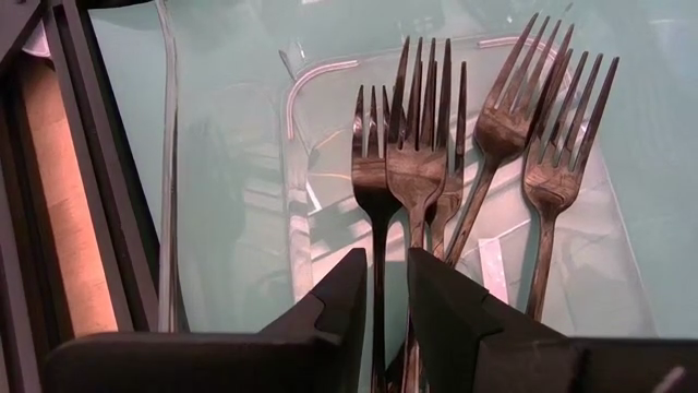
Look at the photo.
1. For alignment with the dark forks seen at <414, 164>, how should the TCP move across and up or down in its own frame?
17 mm right, then 17 mm up
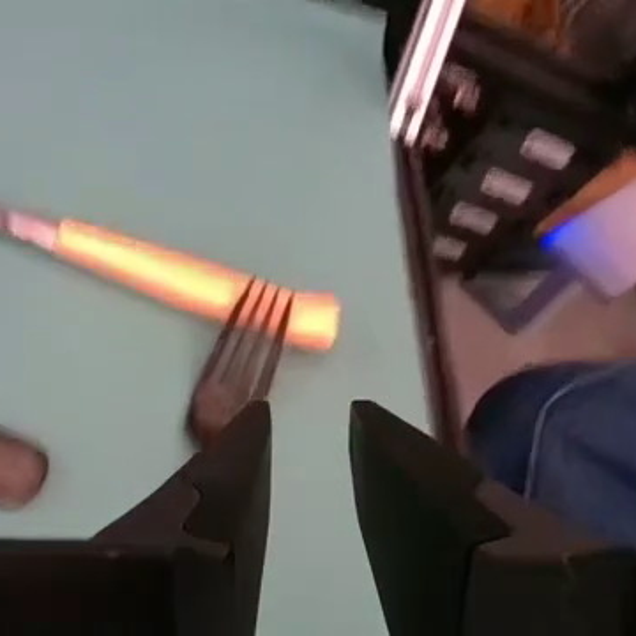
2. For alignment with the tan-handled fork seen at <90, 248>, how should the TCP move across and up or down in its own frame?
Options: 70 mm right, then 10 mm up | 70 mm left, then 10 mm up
70 mm left, then 10 mm up
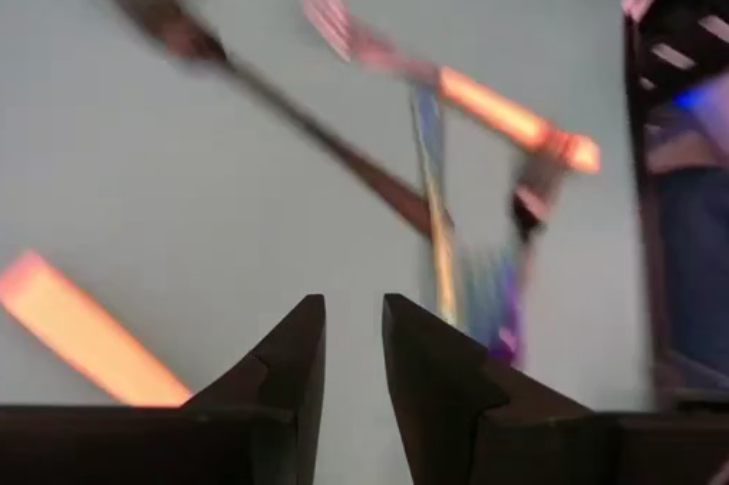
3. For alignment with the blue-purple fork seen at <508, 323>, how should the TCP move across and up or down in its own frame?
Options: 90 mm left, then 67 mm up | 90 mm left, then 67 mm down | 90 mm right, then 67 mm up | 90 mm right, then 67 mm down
90 mm right, then 67 mm down
